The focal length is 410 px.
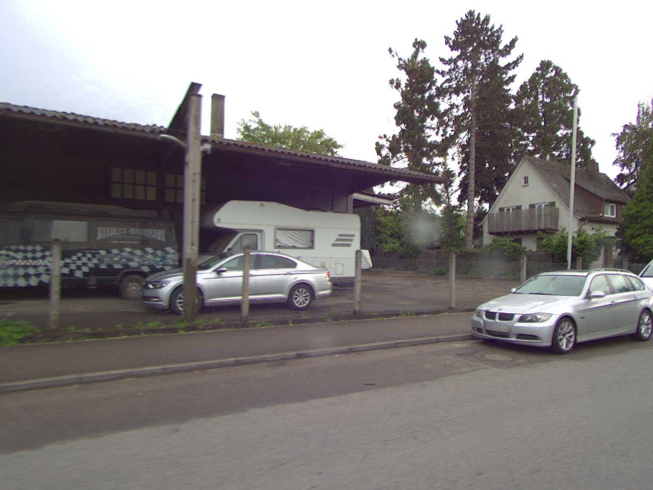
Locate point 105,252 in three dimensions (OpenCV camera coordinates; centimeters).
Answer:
(-580, 19, 1091)

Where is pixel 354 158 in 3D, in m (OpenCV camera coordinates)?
(0.93, -2.73, 13.67)

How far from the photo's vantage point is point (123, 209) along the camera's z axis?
36.9 feet

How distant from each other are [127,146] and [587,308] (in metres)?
13.4

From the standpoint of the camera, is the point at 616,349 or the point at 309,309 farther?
the point at 309,309

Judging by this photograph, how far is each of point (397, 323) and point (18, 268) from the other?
356 inches

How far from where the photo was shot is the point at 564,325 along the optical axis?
7.26 metres

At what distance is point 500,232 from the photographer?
116ft

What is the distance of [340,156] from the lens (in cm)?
1298

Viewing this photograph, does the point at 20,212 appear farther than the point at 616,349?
Yes

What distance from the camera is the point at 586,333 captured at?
7397 mm

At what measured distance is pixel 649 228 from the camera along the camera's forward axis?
1871cm

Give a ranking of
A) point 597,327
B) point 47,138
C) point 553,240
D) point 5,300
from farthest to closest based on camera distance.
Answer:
1. point 553,240
2. point 47,138
3. point 5,300
4. point 597,327

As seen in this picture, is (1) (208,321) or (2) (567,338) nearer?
(2) (567,338)

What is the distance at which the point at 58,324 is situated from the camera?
24.4 feet

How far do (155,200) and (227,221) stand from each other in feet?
11.6

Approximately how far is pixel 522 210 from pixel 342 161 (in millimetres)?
25704

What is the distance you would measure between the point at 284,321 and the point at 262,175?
8.00m

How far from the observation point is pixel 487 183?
46473 mm

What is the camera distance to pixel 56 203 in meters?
10.5

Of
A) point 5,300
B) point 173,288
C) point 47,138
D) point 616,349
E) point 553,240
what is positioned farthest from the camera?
point 553,240

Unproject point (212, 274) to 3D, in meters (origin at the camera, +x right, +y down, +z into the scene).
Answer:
(-2.62, 0.65, 9.46)

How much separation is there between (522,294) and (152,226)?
9434 millimetres
